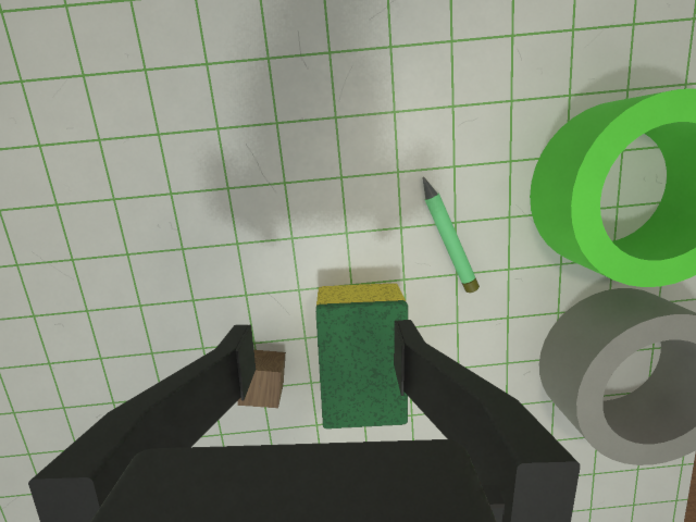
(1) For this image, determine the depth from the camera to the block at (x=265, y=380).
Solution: 26 centimeters.
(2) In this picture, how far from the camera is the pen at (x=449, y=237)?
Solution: Estimated at 26 centimeters.
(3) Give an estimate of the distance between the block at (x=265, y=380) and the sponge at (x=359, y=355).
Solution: About 7 centimeters apart.
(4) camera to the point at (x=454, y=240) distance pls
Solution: 26 centimeters, roughly.
